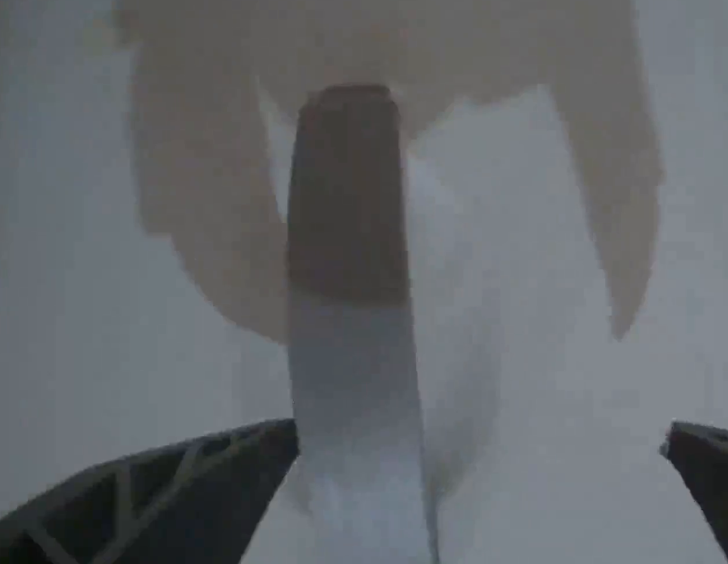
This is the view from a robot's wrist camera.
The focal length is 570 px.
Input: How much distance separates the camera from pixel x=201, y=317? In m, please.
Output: ~0.151 meters
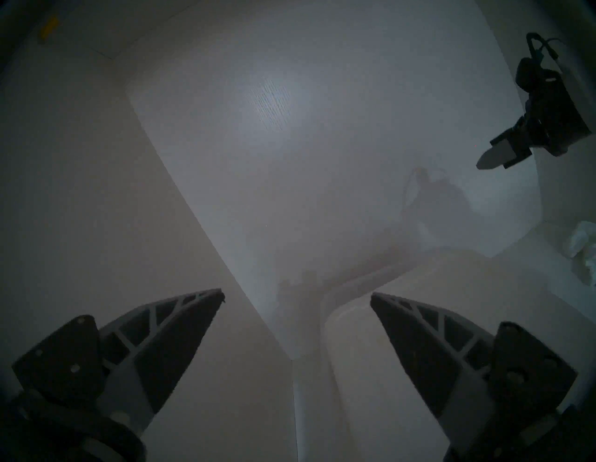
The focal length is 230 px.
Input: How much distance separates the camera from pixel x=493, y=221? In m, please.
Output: ~0.594 meters
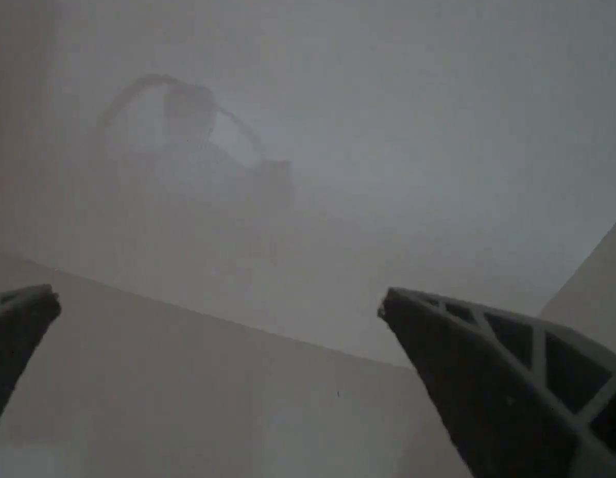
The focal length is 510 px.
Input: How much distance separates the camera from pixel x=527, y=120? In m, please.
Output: ~0.375 meters
